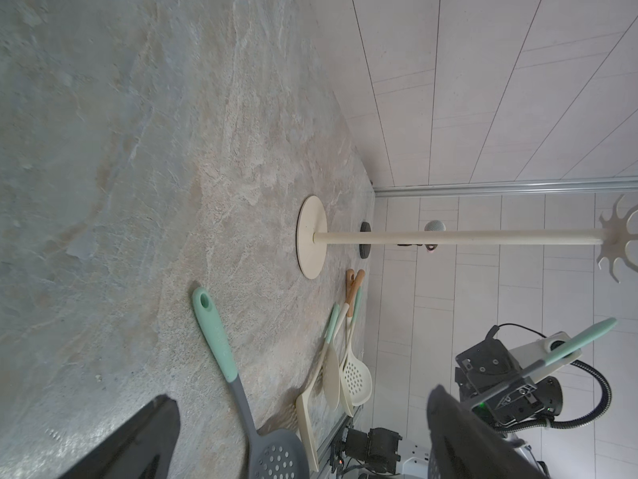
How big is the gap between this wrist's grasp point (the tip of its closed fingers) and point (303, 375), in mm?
419

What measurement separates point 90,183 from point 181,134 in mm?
82

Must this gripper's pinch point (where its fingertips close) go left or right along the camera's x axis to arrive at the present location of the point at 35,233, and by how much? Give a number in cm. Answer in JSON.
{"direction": "left", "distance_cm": 14.3}

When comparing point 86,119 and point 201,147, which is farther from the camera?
point 201,147

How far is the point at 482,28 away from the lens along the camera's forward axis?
46.0cm

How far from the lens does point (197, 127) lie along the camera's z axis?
0.760ft

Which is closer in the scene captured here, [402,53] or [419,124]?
[402,53]

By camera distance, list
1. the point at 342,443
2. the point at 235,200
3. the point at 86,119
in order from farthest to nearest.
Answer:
the point at 342,443 > the point at 235,200 > the point at 86,119

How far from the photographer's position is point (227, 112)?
0.266 m

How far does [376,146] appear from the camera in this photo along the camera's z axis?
802 millimetres

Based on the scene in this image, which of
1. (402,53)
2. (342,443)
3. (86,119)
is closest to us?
(86,119)

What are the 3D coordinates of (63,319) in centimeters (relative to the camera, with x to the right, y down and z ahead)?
(-14.5, 4.2, 14.2)

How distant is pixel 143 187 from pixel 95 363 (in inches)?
4.40

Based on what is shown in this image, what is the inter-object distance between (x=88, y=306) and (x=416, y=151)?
836 mm

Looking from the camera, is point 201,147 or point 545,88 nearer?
point 201,147

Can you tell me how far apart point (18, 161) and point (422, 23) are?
0.538 m

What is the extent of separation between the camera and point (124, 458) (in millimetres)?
62

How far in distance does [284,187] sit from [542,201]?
0.978 meters

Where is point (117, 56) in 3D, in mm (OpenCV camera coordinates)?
(-129, -110, 169)

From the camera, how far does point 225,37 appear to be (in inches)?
10.27

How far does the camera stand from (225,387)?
0.274 meters

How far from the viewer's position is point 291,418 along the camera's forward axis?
430 millimetres

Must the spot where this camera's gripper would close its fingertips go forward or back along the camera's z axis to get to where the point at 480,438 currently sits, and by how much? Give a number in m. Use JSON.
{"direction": "back", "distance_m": 0.025}

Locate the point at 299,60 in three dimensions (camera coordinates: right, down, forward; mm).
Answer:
(-31, -249, 408)

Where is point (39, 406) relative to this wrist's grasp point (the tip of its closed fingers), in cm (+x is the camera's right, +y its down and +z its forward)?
(-14.6, 3.0, 3.9)

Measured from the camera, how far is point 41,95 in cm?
13.4

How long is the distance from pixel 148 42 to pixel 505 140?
2.690ft
